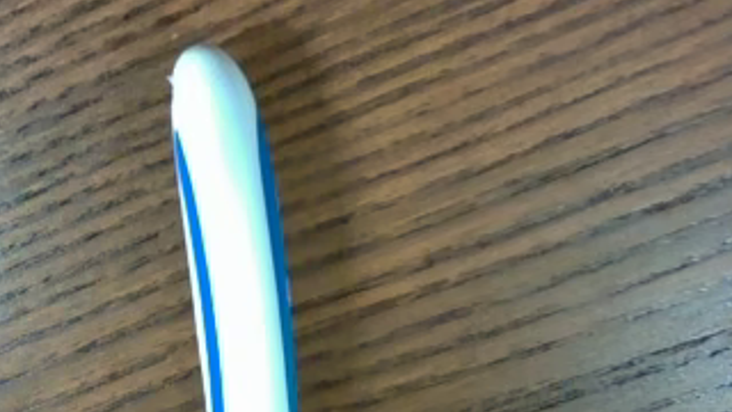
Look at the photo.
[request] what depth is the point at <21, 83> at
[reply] Its depth is about 77 mm.
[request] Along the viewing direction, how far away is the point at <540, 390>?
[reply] It's about 90 mm away.
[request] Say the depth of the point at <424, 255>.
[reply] The point at <424, 255> sits about 86 mm away.
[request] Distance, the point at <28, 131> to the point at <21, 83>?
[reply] ~5 mm
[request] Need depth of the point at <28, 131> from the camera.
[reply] It's about 78 mm away.
